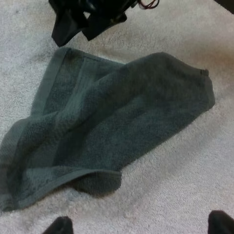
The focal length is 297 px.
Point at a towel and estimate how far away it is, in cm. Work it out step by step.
Pixel: (107, 131)
Opposite edges: (5, 134), (215, 99)
Size in the image = √((215 - 5)² + (134 - 99)²) = 213 px
Real size ≈ 30.0 cm
Depth = focal length × real size / size in the image = 297 × 30.0 / 213 = 41.8 cm
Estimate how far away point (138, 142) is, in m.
0.385
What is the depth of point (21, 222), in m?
0.302
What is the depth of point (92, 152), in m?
0.363
